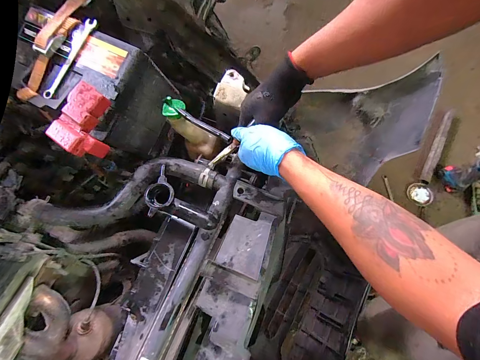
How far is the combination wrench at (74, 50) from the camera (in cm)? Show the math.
Edges: (91, 19), (43, 97)
Physical size across the line of sight ≈ 15.8 cm
Size in the image = √((91 - 43)² + (97 - 19)²) = 92 px
Focal length ≈ 250 px
Depth = focal length · physical size / size in the image = 250 · 15.8 / 92 = 42.9 cm
